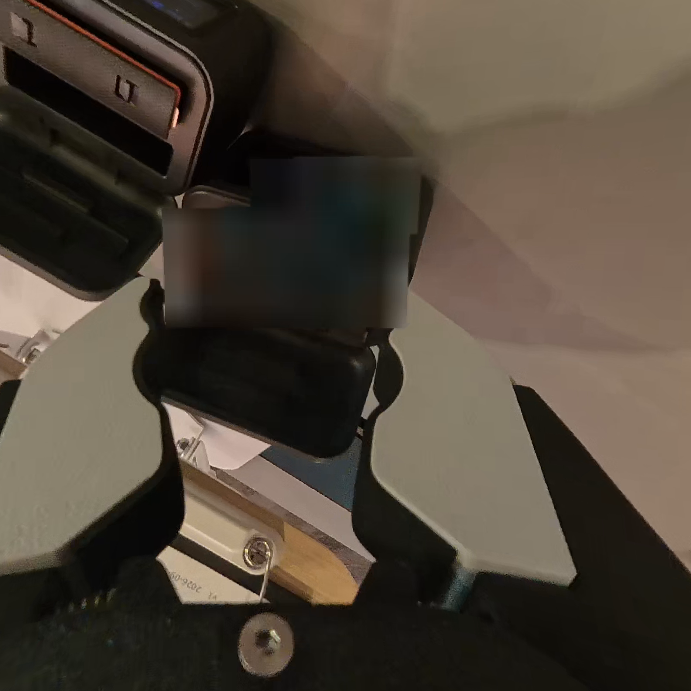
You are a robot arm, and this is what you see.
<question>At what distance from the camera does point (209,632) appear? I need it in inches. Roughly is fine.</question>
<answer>Looks like 2 inches.</answer>
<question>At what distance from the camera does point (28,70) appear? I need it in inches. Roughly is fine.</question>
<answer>Looks like 5 inches.</answer>
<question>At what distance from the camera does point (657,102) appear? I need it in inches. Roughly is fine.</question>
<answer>Looks like 6 inches.</answer>
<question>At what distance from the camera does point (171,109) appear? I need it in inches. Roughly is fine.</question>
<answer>Looks like 4 inches.</answer>
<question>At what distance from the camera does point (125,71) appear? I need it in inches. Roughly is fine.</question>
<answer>Looks like 4 inches.</answer>
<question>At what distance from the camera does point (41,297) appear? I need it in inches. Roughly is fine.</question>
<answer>Looks like 11 inches.</answer>
